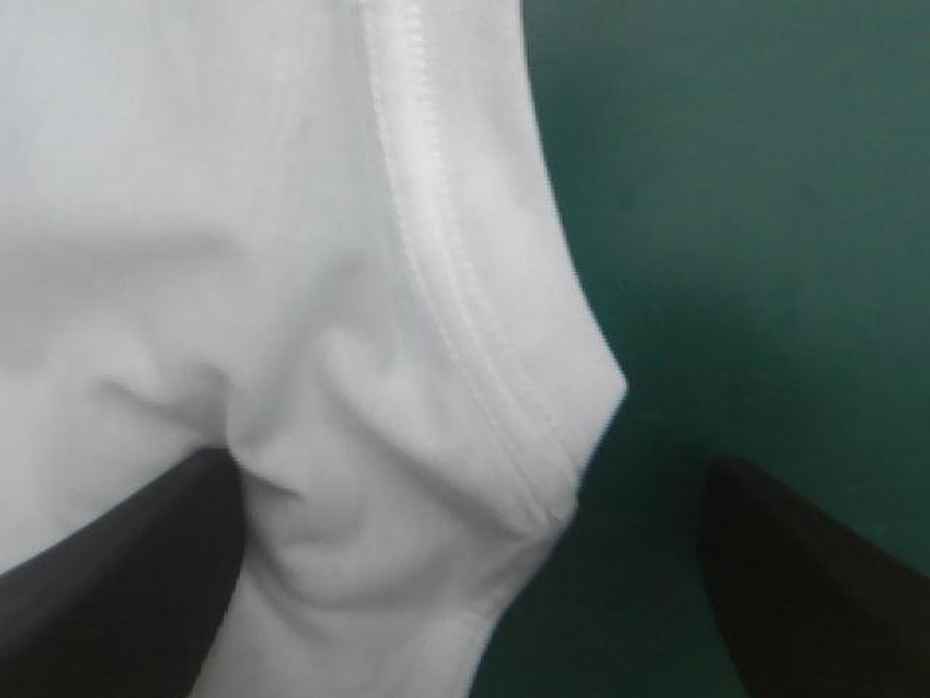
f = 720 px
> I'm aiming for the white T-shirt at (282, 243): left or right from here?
left
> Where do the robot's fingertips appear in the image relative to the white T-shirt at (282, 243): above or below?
below
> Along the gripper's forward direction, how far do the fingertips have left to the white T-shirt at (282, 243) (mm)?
8
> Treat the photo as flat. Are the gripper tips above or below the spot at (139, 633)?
above
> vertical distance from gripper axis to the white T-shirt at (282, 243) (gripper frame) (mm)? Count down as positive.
-44
